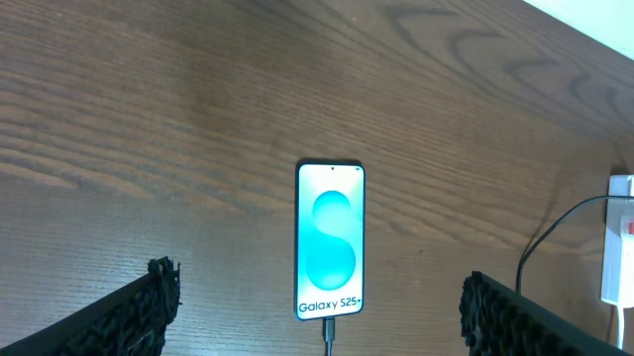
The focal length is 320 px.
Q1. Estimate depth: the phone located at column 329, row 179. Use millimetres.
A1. 332 mm

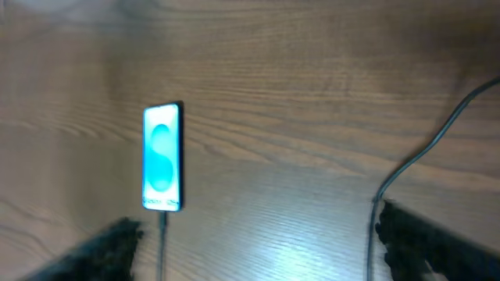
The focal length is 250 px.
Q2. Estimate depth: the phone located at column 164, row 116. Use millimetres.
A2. 385 mm

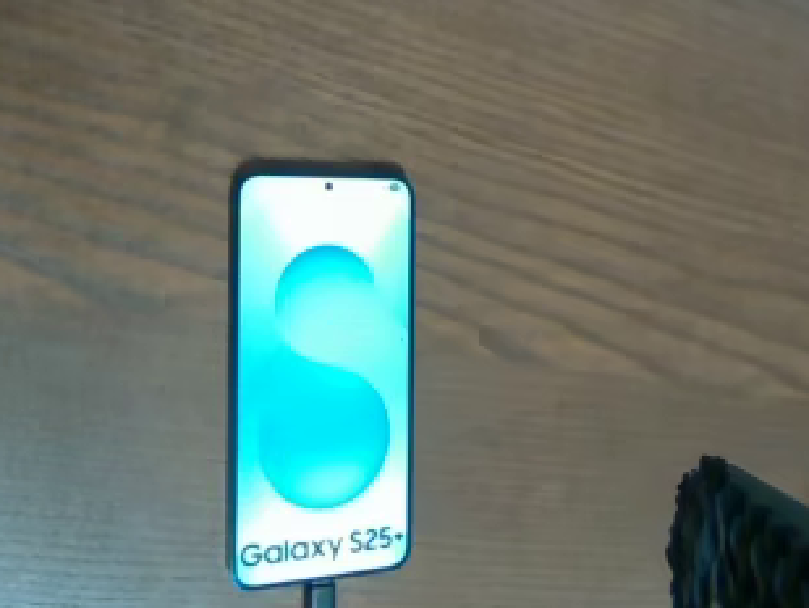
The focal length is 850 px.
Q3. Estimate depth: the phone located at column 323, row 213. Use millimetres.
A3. 332 mm

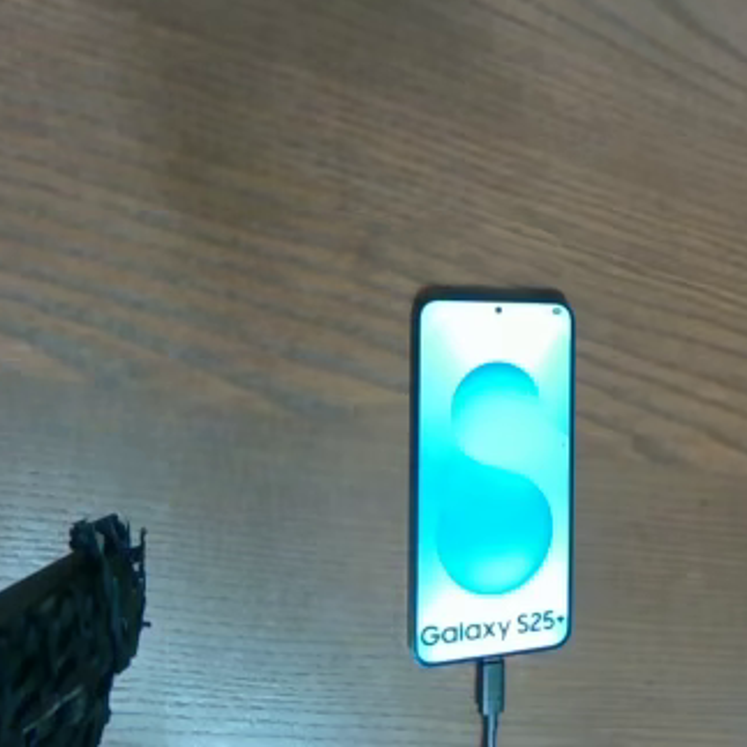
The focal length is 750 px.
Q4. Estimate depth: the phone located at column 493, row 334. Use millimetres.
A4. 332 mm

